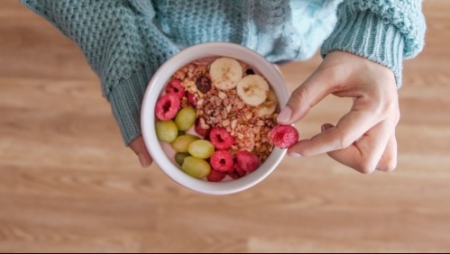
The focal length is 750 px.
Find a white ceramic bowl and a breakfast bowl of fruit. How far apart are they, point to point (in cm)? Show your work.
White ceramic bowl: pixel (160, 86), depth ≈ 67.7 cm
Breakfast bowl of fruit: pixel (216, 118), depth ≈ 68.2 cm
Offset across the image ≈ 5.8 cm
Depth offset = 68.2 - 67.7 = 0.5 cm
Straight-line distance = √(offset across the image² + depth offset²) = √(5.8² + 0.5²) = 5.8 cm
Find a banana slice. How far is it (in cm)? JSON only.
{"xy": [225, 73], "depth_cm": 68.6}
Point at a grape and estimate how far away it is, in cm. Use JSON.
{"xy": [196, 167], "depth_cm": 68.4}
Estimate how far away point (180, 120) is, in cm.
68.4
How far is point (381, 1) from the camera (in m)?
0.602
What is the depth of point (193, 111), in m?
0.691
